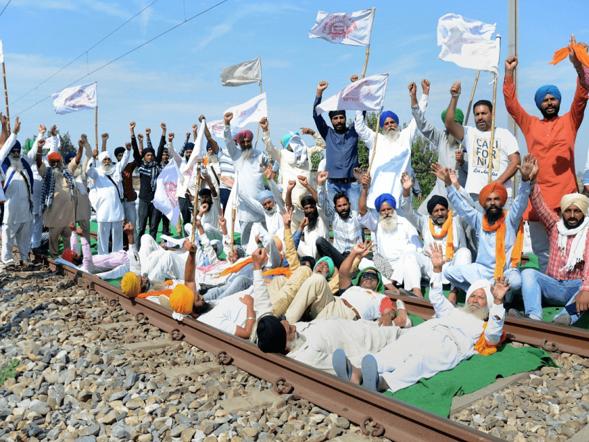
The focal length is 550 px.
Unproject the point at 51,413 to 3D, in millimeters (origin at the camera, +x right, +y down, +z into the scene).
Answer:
(-1843, 1459, 4122)

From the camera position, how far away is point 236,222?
12.2 metres

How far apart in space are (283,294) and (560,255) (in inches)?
115

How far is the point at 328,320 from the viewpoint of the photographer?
5020 millimetres

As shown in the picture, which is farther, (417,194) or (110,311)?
(417,194)

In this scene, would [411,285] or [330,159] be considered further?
[330,159]

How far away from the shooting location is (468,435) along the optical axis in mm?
3149

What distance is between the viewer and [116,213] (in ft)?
35.3

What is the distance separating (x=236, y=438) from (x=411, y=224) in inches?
195

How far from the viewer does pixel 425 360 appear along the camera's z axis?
4.53 metres

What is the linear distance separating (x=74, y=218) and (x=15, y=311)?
12.2 feet

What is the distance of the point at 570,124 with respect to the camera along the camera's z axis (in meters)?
6.42

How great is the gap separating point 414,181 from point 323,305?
4.59 m

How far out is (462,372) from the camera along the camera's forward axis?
4.59 m

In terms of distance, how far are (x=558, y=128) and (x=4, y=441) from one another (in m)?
6.30

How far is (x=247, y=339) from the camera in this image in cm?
528

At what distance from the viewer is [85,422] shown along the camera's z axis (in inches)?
155

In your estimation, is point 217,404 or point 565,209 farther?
point 565,209

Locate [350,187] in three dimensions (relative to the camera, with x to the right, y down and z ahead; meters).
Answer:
(0.89, -0.53, 8.74)

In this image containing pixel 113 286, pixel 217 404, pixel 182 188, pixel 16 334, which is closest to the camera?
pixel 217 404

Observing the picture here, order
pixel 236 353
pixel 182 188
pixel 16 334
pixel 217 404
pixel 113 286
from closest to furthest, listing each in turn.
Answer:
pixel 217 404
pixel 236 353
pixel 16 334
pixel 113 286
pixel 182 188

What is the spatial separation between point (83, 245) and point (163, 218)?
5.01 metres

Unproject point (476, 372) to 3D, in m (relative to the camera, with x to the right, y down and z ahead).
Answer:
(1.50, 1.24, 4.56)
